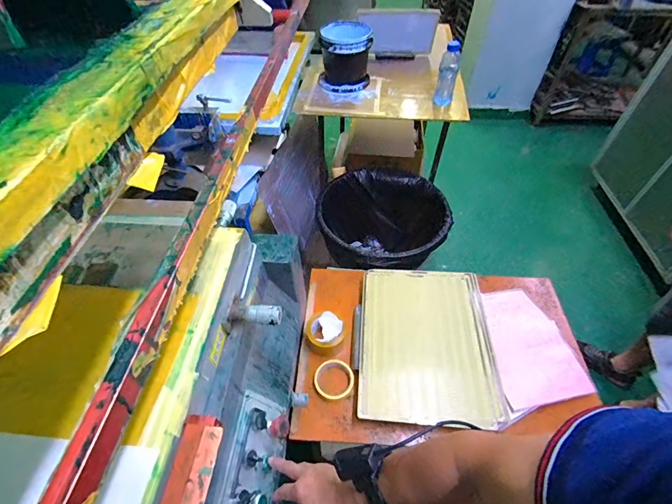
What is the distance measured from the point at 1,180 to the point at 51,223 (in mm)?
35

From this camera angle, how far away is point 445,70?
1.279 meters

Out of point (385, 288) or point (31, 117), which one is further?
point (385, 288)

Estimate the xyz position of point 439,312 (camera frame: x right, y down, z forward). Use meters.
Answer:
(0.279, 0.163, 0.924)

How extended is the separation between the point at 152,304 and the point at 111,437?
6.5 cm

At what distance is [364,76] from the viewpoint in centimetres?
152.3

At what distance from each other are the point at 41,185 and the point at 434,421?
2.582ft

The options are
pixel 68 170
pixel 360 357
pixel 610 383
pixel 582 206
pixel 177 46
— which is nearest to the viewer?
pixel 68 170

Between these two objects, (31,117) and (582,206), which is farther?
(582,206)

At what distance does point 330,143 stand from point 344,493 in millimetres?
2618

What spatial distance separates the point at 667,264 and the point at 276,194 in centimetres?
187.2

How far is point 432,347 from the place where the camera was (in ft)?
2.814

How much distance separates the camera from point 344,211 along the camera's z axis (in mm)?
1619

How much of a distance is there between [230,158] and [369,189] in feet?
4.354

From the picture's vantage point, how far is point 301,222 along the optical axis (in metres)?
1.845

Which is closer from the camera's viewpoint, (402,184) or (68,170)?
(68,170)

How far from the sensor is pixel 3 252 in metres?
0.147

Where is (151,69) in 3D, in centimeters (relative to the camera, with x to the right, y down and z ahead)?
(-13.1, -13.0, 24.4)

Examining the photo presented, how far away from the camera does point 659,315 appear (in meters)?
1.050

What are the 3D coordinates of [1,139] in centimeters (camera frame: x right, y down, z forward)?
(-16.6, -5.6, 17.1)

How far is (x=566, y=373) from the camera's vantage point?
826mm

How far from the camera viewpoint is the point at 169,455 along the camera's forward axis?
17.44 inches

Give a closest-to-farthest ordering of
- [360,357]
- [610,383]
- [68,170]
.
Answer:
[68,170], [360,357], [610,383]
